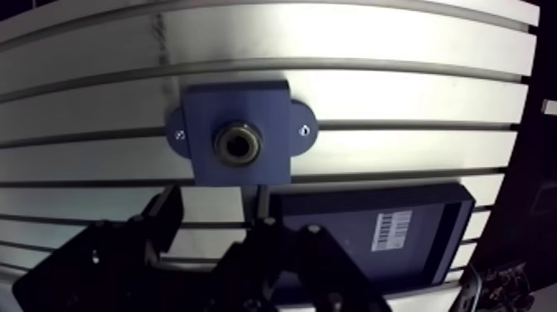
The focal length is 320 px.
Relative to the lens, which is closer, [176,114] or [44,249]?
[176,114]

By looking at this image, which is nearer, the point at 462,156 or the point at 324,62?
the point at 324,62

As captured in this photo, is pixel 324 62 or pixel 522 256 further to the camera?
pixel 522 256

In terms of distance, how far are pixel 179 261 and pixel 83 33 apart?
247 mm

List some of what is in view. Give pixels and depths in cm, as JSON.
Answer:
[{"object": "white barcode label", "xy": [391, 229], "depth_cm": 29.7}]

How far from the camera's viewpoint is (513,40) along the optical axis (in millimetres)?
207

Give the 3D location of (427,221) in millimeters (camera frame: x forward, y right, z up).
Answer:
(295, 155, -58)

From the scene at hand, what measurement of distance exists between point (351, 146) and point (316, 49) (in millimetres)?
86

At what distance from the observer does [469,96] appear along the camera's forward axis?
0.771 feet

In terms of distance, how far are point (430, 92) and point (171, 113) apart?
0.211m

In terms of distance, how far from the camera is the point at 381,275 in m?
0.331

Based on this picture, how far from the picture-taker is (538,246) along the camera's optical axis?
1.786 metres

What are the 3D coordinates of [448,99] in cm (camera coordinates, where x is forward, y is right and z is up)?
(23.7, 14.7, 5.5)

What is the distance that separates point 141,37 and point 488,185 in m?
0.356

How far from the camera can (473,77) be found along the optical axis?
22.9cm

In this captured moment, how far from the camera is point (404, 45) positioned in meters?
0.215

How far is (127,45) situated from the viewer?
0.691 feet

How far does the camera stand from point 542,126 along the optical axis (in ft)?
4.285
